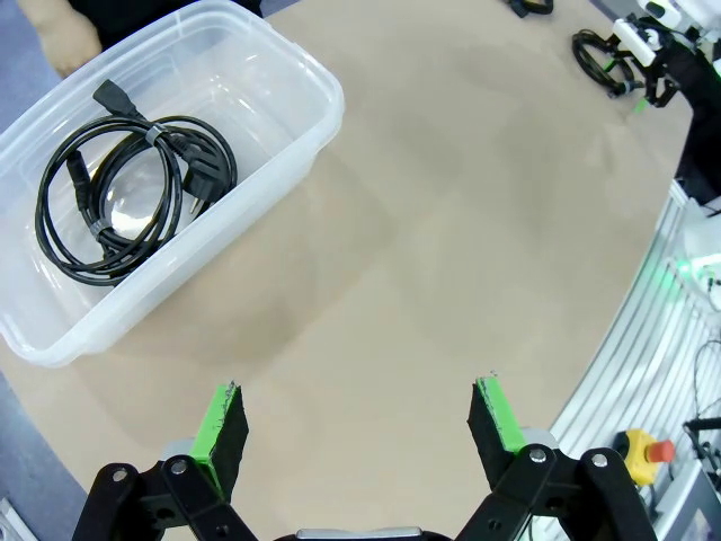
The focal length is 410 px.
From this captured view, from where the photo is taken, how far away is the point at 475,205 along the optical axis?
17.36 inches

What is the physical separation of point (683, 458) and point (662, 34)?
770 millimetres

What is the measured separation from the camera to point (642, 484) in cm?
48.9

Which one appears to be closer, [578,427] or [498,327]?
[498,327]

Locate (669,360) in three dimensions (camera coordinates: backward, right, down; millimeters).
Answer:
(-622, 606, 162)

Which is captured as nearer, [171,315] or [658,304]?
[171,315]

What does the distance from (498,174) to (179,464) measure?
18.14 inches

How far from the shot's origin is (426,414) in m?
0.371

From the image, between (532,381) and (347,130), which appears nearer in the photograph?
(532,381)

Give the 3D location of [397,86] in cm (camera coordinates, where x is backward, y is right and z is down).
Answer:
(-46.7, 4.7, -23.6)

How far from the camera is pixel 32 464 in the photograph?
37.06 inches

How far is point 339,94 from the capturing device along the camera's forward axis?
1.011ft

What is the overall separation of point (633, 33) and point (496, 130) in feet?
0.911

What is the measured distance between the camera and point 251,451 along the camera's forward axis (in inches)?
13.07

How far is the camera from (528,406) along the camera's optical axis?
0.392 metres

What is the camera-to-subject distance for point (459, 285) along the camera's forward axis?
16.19 inches

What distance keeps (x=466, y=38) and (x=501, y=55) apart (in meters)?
0.059
